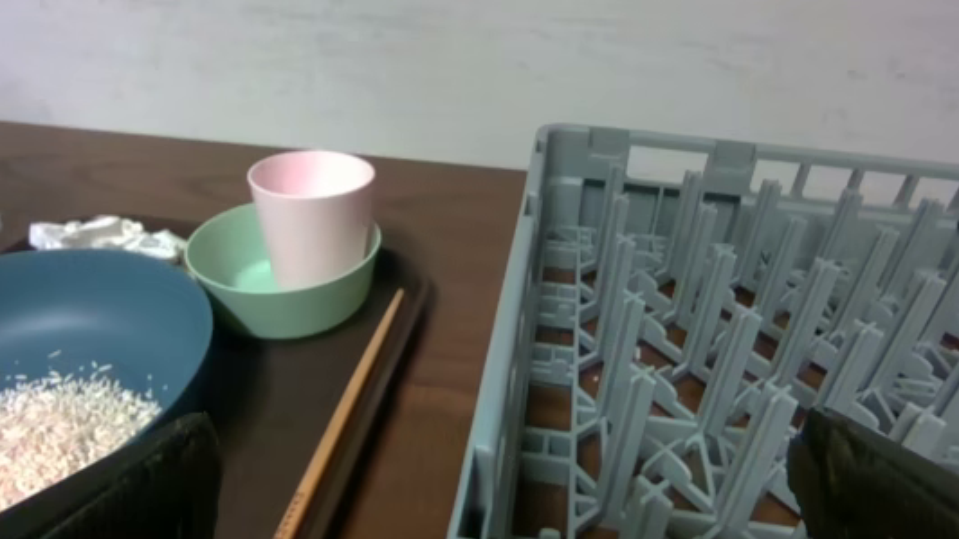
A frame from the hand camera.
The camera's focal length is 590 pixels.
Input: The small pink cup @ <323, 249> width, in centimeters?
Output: 6.6 cm.
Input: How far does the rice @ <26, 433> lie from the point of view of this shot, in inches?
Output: 11.0 in.
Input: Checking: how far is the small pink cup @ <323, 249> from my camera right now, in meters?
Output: 0.351 m.
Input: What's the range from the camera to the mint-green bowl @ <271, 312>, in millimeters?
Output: 334 mm.
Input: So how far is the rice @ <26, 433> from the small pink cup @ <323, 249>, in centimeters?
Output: 16.8 cm.
